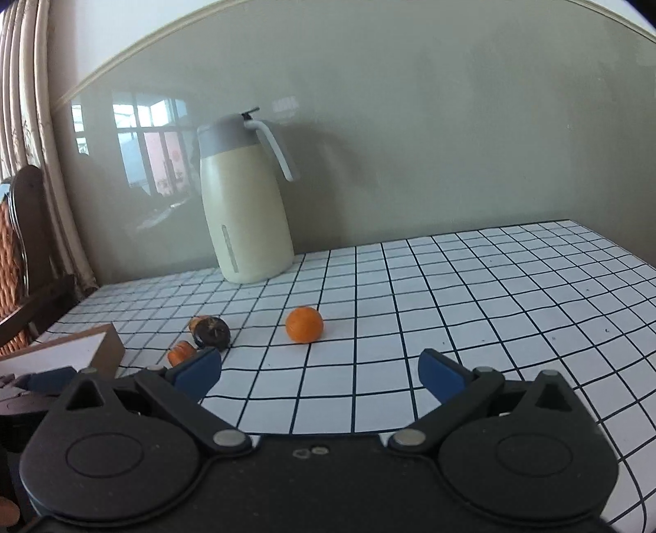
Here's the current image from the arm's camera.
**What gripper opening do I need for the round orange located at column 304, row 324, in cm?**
3.8 cm

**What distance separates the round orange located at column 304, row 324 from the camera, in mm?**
303 mm

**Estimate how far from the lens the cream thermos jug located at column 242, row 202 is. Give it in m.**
0.439 m

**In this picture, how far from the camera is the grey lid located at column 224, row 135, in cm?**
40.6 cm

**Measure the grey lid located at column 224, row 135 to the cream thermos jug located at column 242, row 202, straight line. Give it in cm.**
10.8 cm

